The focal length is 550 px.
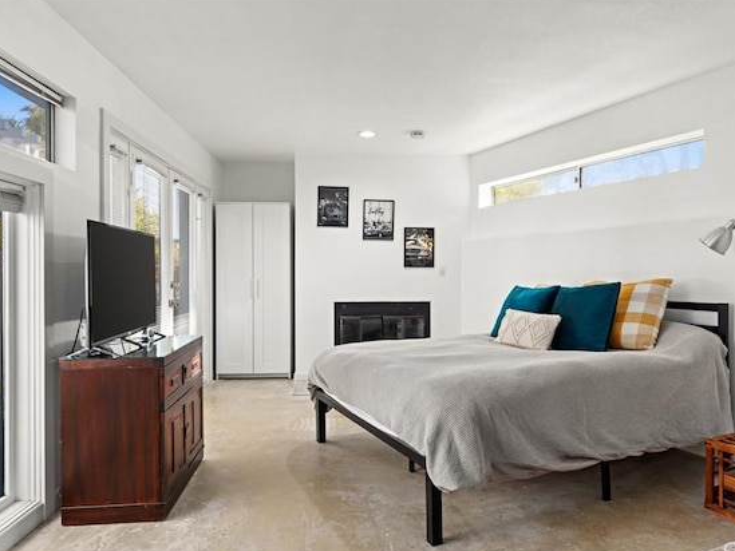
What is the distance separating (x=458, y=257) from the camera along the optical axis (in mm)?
6216

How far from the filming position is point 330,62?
11.2 feet

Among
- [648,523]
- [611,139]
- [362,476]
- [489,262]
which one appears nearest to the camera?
[648,523]

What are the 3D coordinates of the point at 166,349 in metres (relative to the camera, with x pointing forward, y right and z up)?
(2.95, -1.06, -0.39)

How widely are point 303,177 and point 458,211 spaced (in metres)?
1.78

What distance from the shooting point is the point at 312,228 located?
6111mm

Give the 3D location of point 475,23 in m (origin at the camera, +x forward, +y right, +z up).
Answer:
(2.86, 0.56, 1.31)

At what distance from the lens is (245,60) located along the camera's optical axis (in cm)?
338

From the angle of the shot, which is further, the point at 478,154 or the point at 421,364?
the point at 478,154

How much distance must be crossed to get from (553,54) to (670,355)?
188 centimetres

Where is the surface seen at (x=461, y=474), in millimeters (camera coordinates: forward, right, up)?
(2294, 392, -829)

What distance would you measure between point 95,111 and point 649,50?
3.22 metres

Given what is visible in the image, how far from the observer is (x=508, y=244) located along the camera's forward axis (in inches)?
210

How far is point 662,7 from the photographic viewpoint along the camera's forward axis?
2646mm

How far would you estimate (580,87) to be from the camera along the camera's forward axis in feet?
12.6

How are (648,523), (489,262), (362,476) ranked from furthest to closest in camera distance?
(489,262) → (362,476) → (648,523)

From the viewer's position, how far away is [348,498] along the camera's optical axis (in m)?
2.94

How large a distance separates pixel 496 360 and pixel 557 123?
2654mm

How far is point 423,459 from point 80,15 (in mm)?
2711

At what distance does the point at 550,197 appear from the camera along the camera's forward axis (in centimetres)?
494

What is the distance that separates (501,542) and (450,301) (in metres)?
3.91

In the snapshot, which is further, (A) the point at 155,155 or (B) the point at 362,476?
(A) the point at 155,155

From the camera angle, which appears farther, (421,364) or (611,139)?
(611,139)
